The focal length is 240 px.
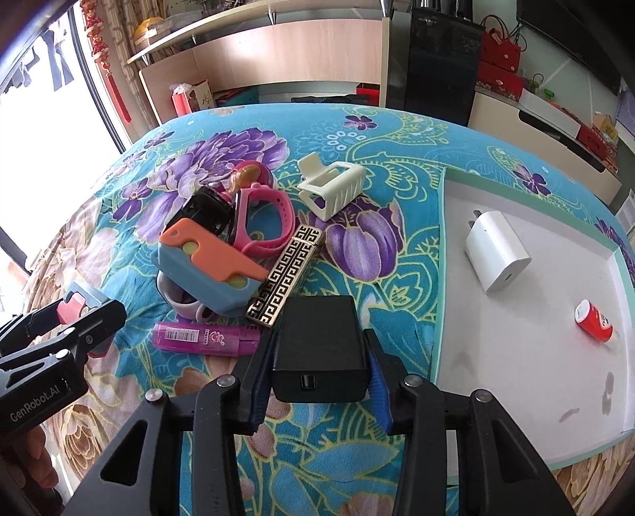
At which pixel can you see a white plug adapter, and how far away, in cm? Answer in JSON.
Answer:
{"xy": [495, 249], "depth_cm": 12.3}

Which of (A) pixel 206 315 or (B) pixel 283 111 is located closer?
(A) pixel 206 315

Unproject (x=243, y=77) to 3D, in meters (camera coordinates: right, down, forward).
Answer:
(-0.456, -1.218, 1.099)

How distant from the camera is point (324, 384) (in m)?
0.09

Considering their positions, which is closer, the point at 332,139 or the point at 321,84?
the point at 332,139

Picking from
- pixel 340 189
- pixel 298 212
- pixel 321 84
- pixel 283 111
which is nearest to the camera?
pixel 340 189

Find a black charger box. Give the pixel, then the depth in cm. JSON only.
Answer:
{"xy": [320, 333], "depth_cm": 11.0}

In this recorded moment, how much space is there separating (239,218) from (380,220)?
0.365ft

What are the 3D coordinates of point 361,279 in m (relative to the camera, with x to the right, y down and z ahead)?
(0.031, 0.005, 0.164)

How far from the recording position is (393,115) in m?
0.28

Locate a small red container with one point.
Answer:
(593, 315)

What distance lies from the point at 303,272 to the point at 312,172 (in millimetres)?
94

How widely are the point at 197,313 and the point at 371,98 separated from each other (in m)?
1.41

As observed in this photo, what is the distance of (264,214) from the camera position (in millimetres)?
202

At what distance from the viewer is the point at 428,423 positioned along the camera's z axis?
55 mm

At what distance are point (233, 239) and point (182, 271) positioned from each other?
42 millimetres

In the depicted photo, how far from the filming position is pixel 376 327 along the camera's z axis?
14.4 centimetres

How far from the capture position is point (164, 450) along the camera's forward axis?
45 millimetres

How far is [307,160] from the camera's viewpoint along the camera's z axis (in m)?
0.19

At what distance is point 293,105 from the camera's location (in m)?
0.33
